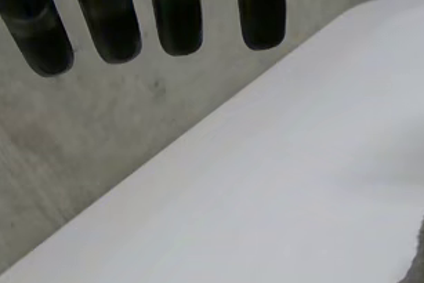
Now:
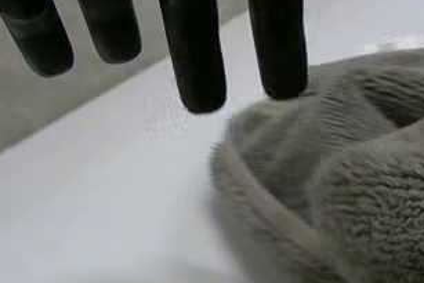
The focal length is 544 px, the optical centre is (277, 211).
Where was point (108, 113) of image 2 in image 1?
[150, 181]
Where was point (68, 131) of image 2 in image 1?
[120, 199]
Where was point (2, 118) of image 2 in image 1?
[70, 191]
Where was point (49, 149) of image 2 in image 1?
[105, 217]
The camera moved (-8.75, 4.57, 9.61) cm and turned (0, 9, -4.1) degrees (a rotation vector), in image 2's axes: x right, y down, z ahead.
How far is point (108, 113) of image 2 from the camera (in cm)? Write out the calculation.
In image 1: (150, 181)
Lens distortion: small
Corrected for the turn = (150, 181) rotated by (0, -9, 4.1) degrees = (58, 167)
Parallax in y = 167 - 113 = 54 px
Pixels from centre = 167 - 211 = -44 px
Depth = (focal length · move down - pixels from centre · move ahead) / parallax = (544 · 4.57 - (-44) · 9.61) / 54 = (2486.08 - (-422.84)) / 54 = 2908.92 / 54 = 53.9 cm
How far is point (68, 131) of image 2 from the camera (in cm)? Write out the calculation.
In image 1: (120, 199)
Lens distortion: small
Corrected for the turn = (120, 199) rotated by (0, -9, 4.1) degrees = (24, 183)
Parallax in y = 183 - 131 = 52 px
Pixels from centre = 183 - 211 = -28 px
Depth = (focal length · move down - pixels from centre · move ahead) / parallax = (544 · 4.57 - (-28) · 9.61) / 52 = (2486.08 - (-269.08)) / 52 = 2755.16 / 52 = 53.0 cm
